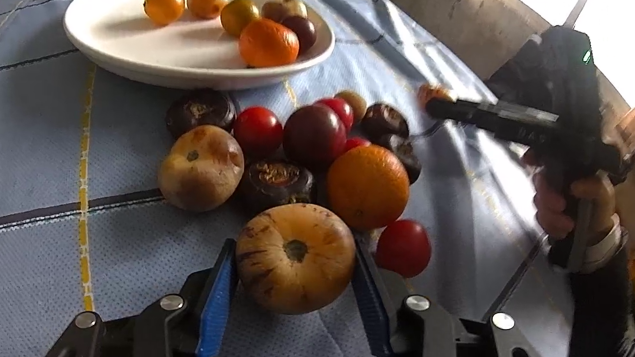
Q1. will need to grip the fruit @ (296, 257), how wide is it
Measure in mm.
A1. ~45 millimetres

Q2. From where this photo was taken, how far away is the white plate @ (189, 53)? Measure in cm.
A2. ~22.4 centimetres

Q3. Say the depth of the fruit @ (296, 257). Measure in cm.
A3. ~10.8 centimetres

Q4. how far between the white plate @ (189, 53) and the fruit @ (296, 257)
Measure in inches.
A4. ~7.8 inches

